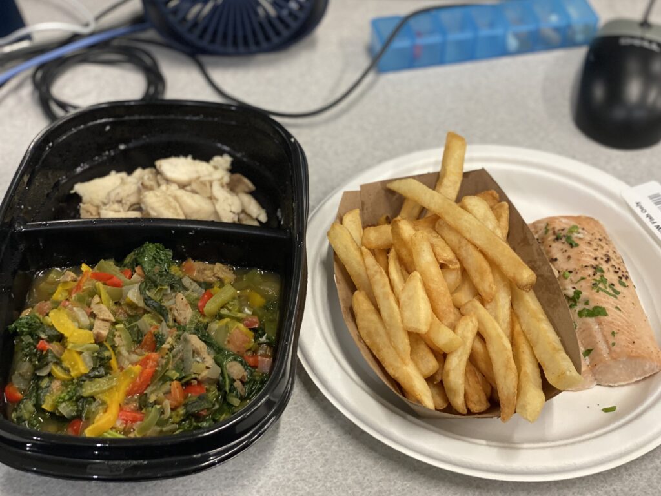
Input: The cooked chicken piece seen at <183, 169>, the shredded white chicken: bigger? Use a full sentence.
Output: For the cooked chicken piece seen at <183, 169> versus the shredded white chicken, the larger object is the shredded white chicken.
Input: Please tell me how long the french fry seen at <468, 230> is. Use a full sentence.
Output: The true length of the french fry seen at <468, 230>, not its pixel size, is 8.8 centimeters.
Input: Estimate the camera's range to the cooked chicken piece seen at <183, 169>. Use a full sentence.
Output: From where the picture was taken, the cooked chicken piece seen at <183, 169> is about 54.3 centimeters away.
Input: What is the distance between the pile of french fries seen at <450, 299> and the shredded white chicken seen at <174, 192>, measured point to point? Use a full sentence.
Output: Taking depth into account, the pile of french fries seen at <450, 299> and the shredded white chicken seen at <174, 192> are 17.7 centimeters apart.
Input: Compute the depth of the french fry seen at <468, 230> in camera coordinates. Use a full sentence.
Output: In this image, the depth of the french fry seen at <468, 230> is roughly 46.9 centimeters.
